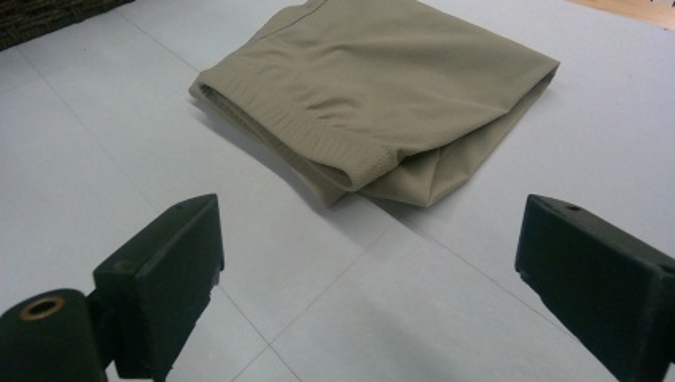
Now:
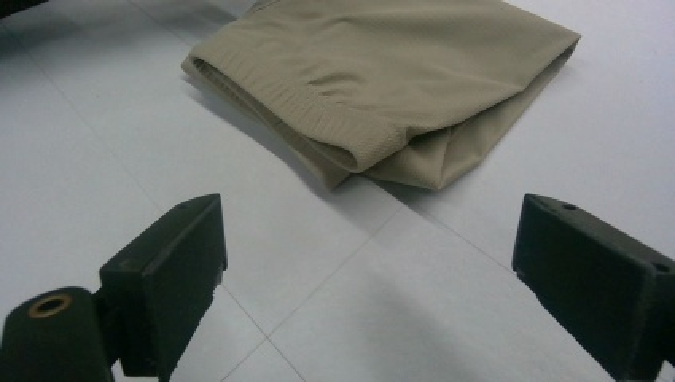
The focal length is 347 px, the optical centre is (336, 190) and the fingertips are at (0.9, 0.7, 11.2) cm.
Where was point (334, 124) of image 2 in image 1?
[331, 146]
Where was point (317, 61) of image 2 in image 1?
[316, 86]
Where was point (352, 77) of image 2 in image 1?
[348, 101]
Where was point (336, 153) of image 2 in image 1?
[333, 173]
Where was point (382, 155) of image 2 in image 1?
[375, 175]
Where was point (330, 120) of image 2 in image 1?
[327, 142]
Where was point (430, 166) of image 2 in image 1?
[420, 184]
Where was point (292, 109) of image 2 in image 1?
[292, 132]
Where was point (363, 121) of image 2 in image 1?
[358, 144]
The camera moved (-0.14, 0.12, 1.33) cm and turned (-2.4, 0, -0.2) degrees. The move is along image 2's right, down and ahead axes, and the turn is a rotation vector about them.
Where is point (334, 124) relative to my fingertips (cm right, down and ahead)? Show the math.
In image 1: (331, 146)
Lens distortion: small
With the camera's turn undone = (331, 146) rotated by (2.4, 0, 0.2) degrees = (331, 131)
Shift in y = 131 - 124 = 7 px, too small to triangulate
Depth ≈ 16.5 cm
Right of the camera = (x - centre x) × depth / focal length = (334 - 336) × 16.5 / 347 = -0.1 cm
Down from the camera = (y - centre y) × depth / focal length = (124 - 190) × 16.5 / 347 = -3.1 cm
From the fingertips = (right, down, depth) - fingertips = (-0.1, -3.1, 16.5) - (0.9, 0.7, 11.2) = (-1.0, -3.8, 5.3) cm
Between the fingers? no
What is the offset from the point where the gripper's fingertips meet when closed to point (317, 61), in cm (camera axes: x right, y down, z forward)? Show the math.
In image 1: (316, 86)
Lens distortion: small
With the camera's turn undone = (316, 86) rotated by (2.4, 0, 0.2) degrees = (316, 70)
Shift in y = 70 - 61 = 9 px, too small to triangulate
Depth ≈ 20.6 cm
Right of the camera = (x - centre x) × depth / focal length = (317 - 336) × 20.6 / 347 = -1.1 cm
Down from the camera = (y - centre y) × depth / focal length = (61 - 190) × 20.6 / 347 = -7.7 cm
From the fingertips = (right, down, depth) - fingertips = (-1.1, -7.7, 20.6) - (0.9, 0.7, 11.2) = (-2.0, -8.4, 9.4) cm
Between the fingers? no
